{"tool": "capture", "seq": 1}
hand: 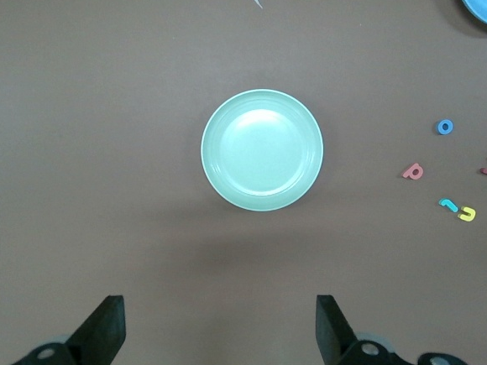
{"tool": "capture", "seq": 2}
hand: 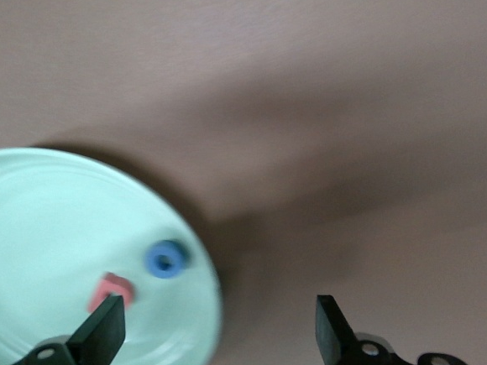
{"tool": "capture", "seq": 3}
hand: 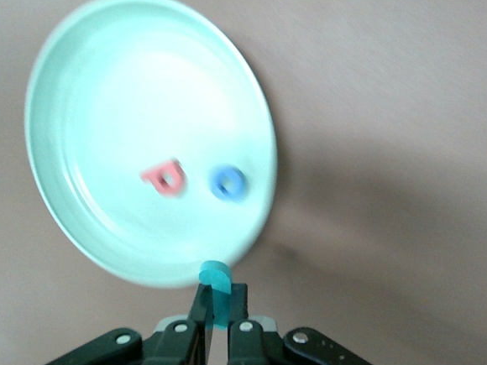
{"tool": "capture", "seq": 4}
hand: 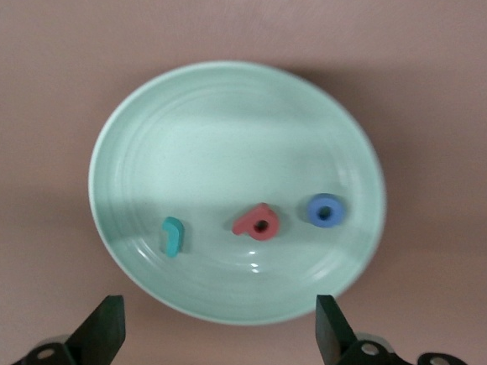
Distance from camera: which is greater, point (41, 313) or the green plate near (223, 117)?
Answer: Point (41, 313).
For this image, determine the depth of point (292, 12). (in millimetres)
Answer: 189 mm.
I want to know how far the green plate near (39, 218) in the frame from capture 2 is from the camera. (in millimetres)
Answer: 203 mm.
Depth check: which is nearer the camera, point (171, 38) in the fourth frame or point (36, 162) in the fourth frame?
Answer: Point (171, 38) in the fourth frame.
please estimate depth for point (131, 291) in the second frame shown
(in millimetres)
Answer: 217 mm.
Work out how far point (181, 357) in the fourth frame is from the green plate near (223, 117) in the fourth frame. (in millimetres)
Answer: 245 mm.
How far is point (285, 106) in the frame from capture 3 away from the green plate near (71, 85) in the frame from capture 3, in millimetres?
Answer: 159 mm.
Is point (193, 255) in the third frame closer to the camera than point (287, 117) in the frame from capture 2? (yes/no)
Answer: No.
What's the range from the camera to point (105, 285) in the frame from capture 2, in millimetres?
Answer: 214 mm.
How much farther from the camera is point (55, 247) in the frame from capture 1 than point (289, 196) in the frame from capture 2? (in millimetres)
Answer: 375 mm.
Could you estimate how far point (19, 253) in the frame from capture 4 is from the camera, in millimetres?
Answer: 285 mm.
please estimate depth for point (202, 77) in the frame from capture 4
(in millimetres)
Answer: 188 mm.
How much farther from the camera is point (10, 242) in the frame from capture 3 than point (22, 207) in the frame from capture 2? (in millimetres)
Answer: 121 mm.
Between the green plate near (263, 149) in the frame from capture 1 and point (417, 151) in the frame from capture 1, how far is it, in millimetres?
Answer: 266 mm.
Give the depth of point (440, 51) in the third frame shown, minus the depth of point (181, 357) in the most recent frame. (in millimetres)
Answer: -144 mm.
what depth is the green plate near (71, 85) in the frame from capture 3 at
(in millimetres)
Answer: 238 mm.
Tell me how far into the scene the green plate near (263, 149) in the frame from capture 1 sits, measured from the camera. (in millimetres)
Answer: 544 mm.
